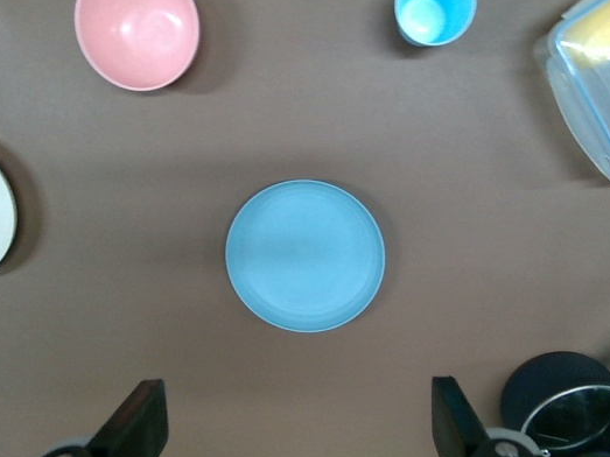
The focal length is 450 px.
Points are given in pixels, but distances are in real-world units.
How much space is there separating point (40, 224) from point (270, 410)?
405 millimetres

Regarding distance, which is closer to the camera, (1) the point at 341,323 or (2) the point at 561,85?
(2) the point at 561,85

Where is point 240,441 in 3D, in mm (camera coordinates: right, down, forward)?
(-93, 312, 670)

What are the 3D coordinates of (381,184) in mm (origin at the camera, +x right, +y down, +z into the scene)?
(96, -55, 559)

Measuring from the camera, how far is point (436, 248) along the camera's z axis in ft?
1.87

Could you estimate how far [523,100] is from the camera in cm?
51.6

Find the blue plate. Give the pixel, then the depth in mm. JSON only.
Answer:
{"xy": [303, 254], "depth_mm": 587}

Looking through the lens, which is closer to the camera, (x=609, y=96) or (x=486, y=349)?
(x=609, y=96)

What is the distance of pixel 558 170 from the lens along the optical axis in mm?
531

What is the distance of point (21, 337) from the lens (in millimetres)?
662

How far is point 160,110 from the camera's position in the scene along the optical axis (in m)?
0.56

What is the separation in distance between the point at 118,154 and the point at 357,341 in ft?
1.30

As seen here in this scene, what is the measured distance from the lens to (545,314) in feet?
1.89

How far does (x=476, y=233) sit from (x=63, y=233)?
0.54 meters

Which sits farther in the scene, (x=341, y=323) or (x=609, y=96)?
(x=341, y=323)

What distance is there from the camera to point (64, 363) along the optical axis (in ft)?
2.19

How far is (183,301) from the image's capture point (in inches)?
24.56

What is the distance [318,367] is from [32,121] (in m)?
0.49
